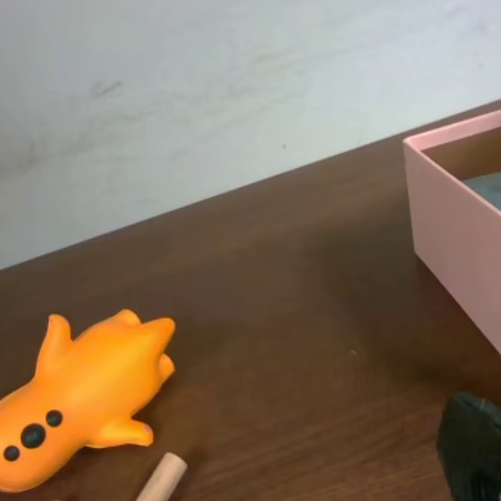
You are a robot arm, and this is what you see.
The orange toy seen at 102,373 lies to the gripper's left.
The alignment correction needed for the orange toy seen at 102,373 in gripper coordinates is 7.3 cm left and 13.5 cm down.
